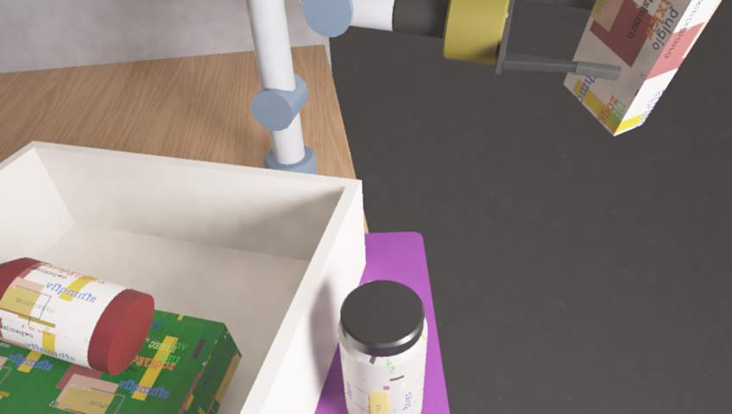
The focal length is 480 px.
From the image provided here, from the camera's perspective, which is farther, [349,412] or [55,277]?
[349,412]

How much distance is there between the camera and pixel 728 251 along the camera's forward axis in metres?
1.599

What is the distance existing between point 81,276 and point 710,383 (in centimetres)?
146.5

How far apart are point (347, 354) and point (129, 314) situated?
6.24 inches

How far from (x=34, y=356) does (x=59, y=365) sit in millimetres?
26

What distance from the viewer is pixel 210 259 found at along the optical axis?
1.875 ft

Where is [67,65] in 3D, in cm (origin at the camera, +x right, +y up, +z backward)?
(-64.8, 30.8, -104.8)

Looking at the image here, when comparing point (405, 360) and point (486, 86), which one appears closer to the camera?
point (405, 360)

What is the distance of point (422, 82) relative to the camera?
2674 millimetres

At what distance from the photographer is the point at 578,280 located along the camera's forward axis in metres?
1.524

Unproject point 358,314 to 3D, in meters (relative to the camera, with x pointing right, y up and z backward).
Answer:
(-0.005, -0.076, -0.342)

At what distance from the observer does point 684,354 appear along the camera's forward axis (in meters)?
1.310

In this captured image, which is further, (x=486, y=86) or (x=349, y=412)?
(x=486, y=86)

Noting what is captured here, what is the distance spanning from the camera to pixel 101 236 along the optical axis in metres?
0.609

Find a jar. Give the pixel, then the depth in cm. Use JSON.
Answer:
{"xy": [382, 348], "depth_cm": 32.3}

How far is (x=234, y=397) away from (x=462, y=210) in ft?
4.815

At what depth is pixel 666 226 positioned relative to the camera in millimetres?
1703

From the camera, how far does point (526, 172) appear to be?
1.985 meters
